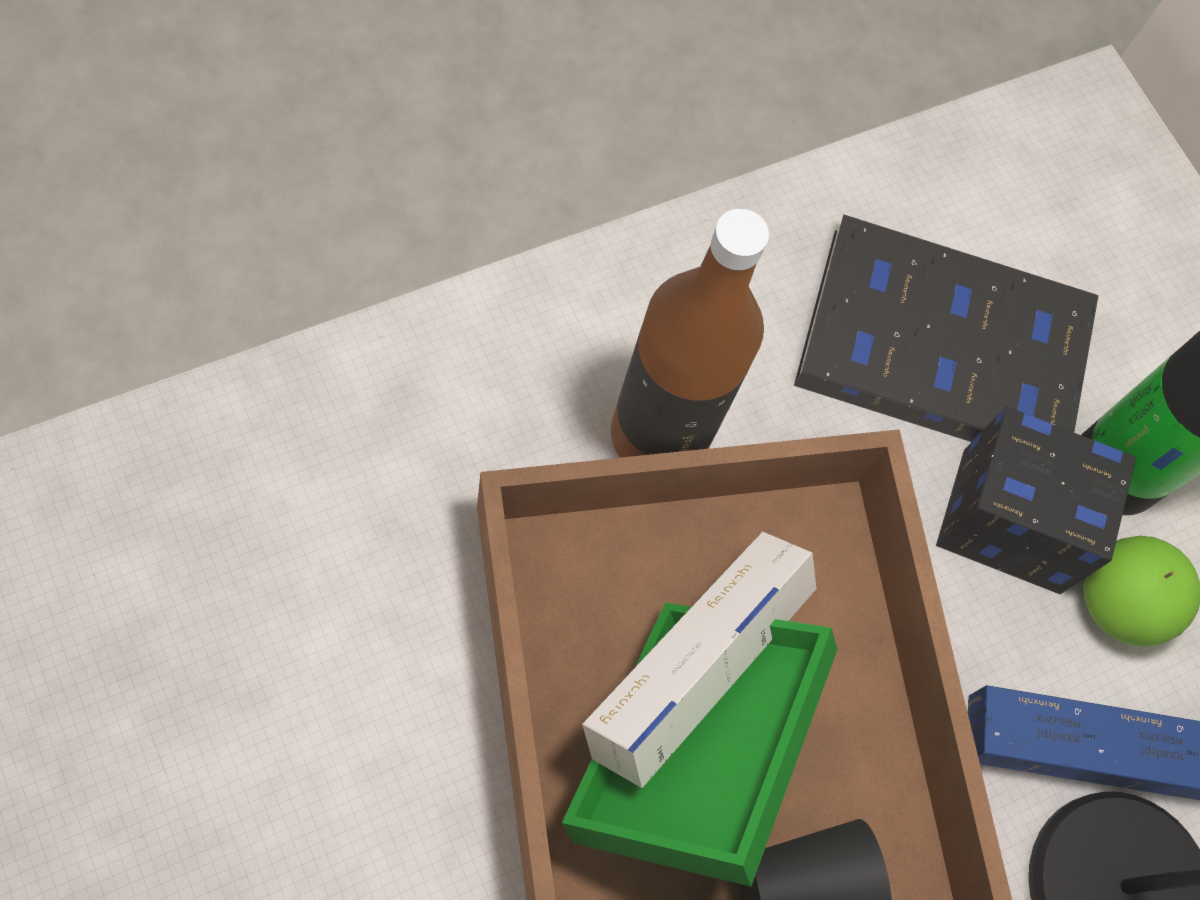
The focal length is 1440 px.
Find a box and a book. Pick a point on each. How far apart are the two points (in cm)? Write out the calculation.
Box: at (1037, 501), depth ≈ 100.0 cm
Book: at (943, 334), depth ≈ 111.2 cm
Gap across the image ≈ 13.1 cm
Depth gap = 111.2 − 100.0 = 11.2 cm
Total distance = √(gap across the image² + depth gap²) = √(13.1² + 11.2²) = 17.2 cm
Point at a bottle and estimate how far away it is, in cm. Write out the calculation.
Position in the image: (694, 347)
Opposite edges: (643, 320), (754, 357)
Size in pixels = √((754 − 643)² + (357 − 320)²) = 117 px
Real size ≈ 7.3 cm
Distance from the camera = focal length × real size ÷ size in pixels = 1440 × 7.3 ÷ 117 = 89.8 cm
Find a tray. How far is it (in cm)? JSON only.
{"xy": [715, 766], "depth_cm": 92.6}
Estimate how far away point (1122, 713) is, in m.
1.005
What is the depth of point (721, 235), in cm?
80.2
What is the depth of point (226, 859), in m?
0.938
